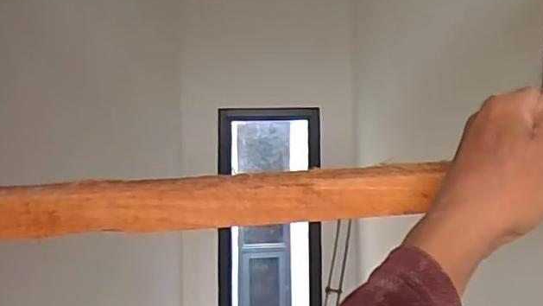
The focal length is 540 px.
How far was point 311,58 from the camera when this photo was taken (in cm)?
258.5

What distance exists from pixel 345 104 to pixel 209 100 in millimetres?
646

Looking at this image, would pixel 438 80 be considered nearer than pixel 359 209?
No

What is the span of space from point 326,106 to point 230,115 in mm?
465

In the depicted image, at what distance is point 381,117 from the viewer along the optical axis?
2568 millimetres

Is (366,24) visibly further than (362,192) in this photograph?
Yes

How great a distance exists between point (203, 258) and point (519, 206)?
239.5 centimetres

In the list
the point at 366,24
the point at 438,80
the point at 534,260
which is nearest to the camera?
the point at 534,260

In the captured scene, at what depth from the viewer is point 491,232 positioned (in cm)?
27.8

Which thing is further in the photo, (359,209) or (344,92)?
(344,92)

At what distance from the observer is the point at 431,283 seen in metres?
0.26

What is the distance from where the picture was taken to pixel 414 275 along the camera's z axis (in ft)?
0.85

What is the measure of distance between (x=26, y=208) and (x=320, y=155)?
7.211ft

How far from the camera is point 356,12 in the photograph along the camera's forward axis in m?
2.50

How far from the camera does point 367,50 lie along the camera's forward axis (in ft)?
8.34

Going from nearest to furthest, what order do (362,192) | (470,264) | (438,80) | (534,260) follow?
(470,264) < (362,192) < (534,260) < (438,80)

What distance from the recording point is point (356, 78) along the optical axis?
2.57m

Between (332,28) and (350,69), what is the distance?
8.46 inches

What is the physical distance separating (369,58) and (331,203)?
217.9 cm

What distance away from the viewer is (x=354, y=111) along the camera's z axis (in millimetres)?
2598

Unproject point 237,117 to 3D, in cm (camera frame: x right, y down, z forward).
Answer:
(-15.6, -17.5, 264.5)

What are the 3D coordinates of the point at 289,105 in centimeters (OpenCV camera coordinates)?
(9.2, -22.9, 262.7)

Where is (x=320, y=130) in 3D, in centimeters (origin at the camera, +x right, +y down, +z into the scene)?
(24.2, -11.2, 261.5)
